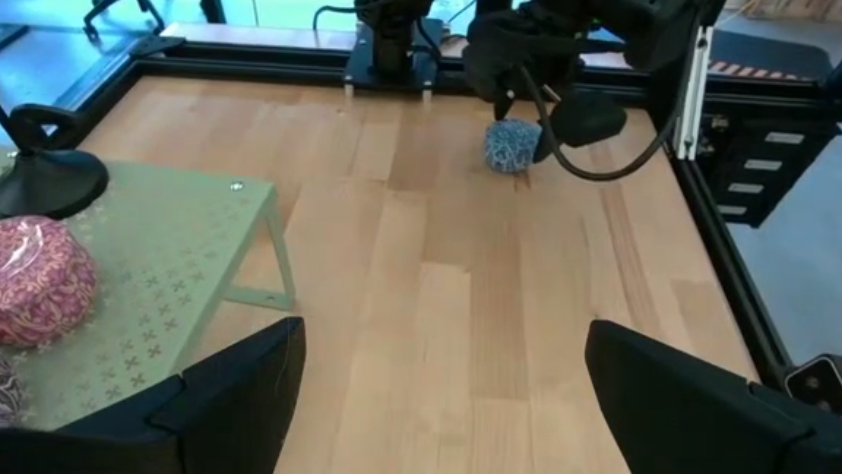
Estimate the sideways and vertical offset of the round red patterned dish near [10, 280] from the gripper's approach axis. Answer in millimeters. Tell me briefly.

The gripper should go 189 mm left and 28 mm down.

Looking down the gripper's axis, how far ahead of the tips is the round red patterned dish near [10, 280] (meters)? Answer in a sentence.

Ignoring sideways offset, the round red patterned dish near [10, 280] is ahead of the fingertips along the approach axis by 0.100 m.

